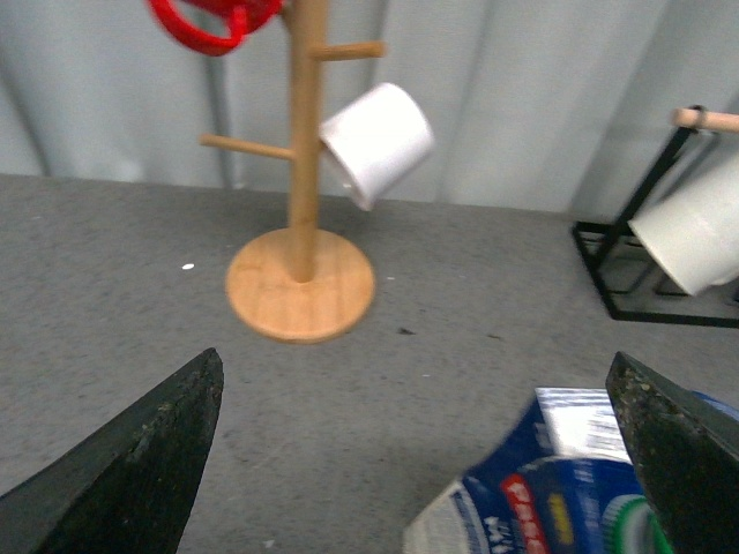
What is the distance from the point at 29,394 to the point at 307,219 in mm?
229

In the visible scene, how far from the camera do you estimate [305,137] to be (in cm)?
29.8

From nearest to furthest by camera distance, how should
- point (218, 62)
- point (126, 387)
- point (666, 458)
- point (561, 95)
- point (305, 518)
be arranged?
point (666, 458) < point (305, 518) < point (126, 387) < point (218, 62) < point (561, 95)

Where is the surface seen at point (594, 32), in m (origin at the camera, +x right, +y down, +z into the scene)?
(0.199, -0.221, 0.402)

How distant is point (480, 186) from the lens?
20.68 inches

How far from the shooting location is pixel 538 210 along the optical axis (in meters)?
0.552

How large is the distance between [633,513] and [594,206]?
20.43 inches

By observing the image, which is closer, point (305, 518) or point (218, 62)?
point (305, 518)

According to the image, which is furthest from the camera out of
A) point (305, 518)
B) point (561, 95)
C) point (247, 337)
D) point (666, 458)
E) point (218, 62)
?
point (561, 95)

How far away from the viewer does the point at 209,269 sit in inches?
16.40

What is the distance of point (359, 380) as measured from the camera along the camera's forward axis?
36.0 cm

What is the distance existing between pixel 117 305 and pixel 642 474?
0.388 meters

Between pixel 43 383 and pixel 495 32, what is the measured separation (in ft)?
1.503

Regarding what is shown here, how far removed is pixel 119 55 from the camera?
0.395m

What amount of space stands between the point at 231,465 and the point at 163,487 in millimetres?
246

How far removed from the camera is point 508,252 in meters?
0.491

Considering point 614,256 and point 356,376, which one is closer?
point 356,376

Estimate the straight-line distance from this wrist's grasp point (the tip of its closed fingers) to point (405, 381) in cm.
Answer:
27.0

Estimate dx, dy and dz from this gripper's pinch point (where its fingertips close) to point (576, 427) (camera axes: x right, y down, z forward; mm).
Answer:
(47, 21, 25)

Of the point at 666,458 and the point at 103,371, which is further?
the point at 103,371

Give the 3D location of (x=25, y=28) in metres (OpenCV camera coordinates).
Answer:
(-0.286, -0.214, 0.384)

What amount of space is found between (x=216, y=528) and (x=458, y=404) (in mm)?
188

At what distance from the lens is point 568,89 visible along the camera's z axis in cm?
43.9

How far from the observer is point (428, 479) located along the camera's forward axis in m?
0.313

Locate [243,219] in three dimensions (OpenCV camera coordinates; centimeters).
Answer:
(-12.7, -6.5, 46.8)

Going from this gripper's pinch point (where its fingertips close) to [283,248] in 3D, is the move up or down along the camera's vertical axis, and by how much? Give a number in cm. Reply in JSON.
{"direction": "up", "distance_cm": 5.1}

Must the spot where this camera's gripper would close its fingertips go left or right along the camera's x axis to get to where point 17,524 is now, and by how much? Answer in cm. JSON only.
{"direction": "left", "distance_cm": 5.3}
